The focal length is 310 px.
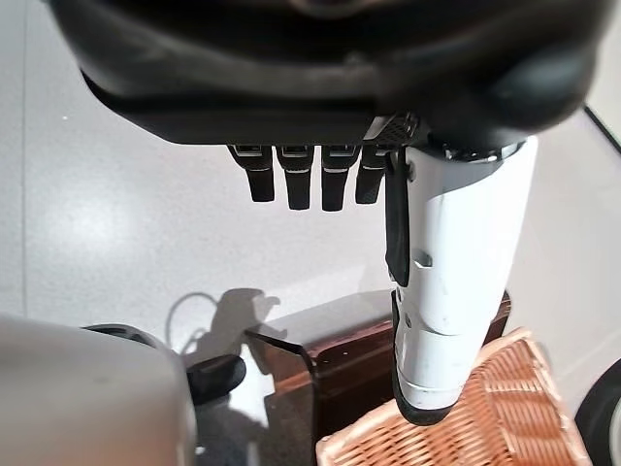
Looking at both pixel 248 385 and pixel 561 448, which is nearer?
pixel 561 448

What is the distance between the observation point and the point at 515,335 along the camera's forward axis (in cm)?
33.0

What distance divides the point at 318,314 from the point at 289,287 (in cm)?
7.8

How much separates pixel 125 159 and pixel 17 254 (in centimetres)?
24.5

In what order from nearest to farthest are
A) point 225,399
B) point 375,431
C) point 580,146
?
1. point 375,431
2. point 225,399
3. point 580,146

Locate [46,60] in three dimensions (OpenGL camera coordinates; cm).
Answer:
(-59.3, 37.0, -68.5)

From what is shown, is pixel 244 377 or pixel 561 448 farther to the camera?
pixel 244 377

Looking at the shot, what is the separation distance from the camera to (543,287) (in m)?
0.810

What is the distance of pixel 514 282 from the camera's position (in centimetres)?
78.9

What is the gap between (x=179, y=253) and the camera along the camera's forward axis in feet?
1.963

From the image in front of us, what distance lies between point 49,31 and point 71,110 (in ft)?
0.784

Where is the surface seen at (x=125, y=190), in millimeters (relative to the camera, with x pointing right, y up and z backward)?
(-376, 75, -618)

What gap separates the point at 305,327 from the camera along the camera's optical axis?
0.606 m

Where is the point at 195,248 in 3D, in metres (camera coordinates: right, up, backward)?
(-0.237, -0.037, -0.611)

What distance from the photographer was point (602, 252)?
92.5cm

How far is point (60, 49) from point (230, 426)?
2.860ft

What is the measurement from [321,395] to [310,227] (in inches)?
17.81

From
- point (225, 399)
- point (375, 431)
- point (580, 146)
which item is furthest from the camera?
point (580, 146)

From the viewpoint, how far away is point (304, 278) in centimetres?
64.6

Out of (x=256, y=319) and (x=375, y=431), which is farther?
(x=256, y=319)

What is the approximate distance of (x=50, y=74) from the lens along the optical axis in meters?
0.675

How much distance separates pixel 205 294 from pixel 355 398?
37.9cm

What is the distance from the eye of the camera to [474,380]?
34.7 cm
